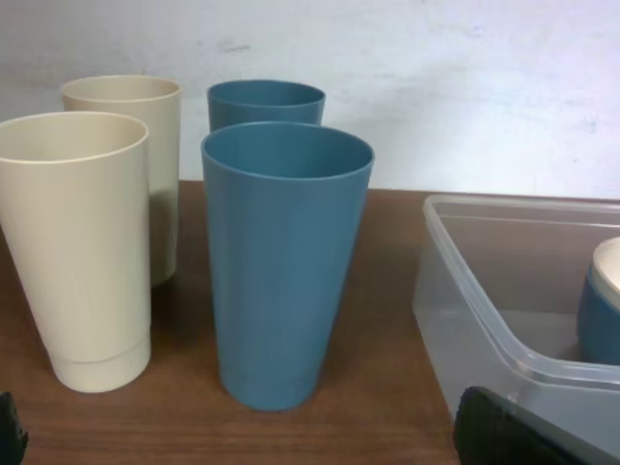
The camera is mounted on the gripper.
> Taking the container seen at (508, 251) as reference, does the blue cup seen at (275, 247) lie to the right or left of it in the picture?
left
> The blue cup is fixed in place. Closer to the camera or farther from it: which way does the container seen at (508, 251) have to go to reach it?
closer
